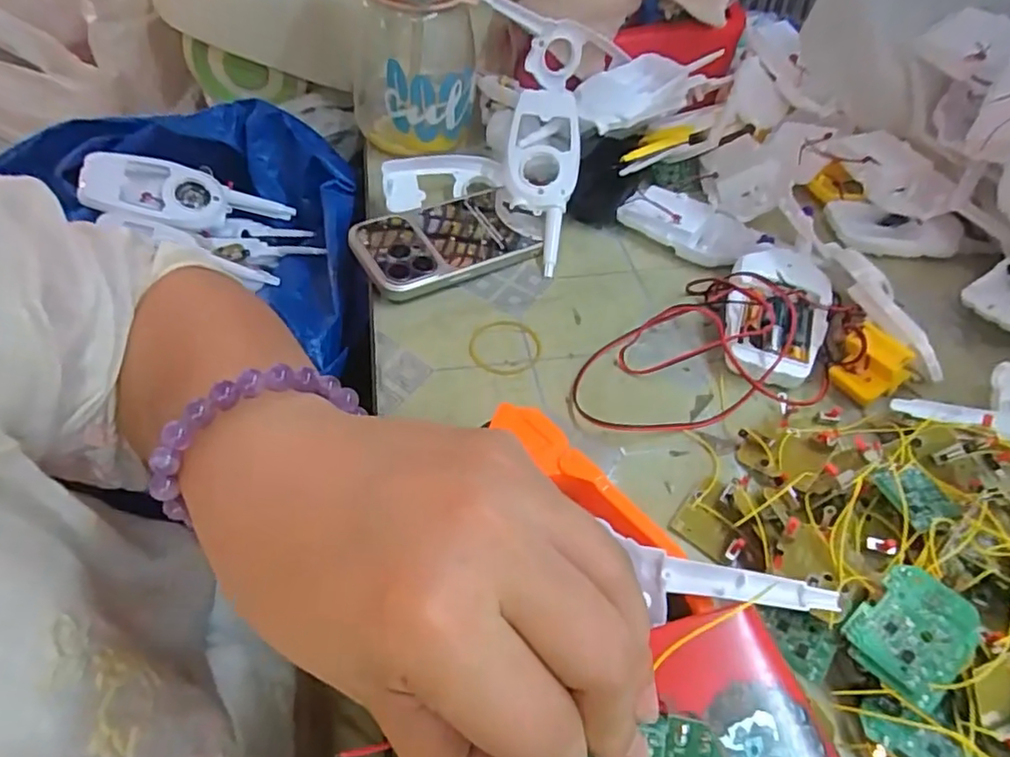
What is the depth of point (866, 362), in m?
0.357
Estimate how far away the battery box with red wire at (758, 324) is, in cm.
38.0
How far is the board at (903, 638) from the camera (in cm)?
24.7
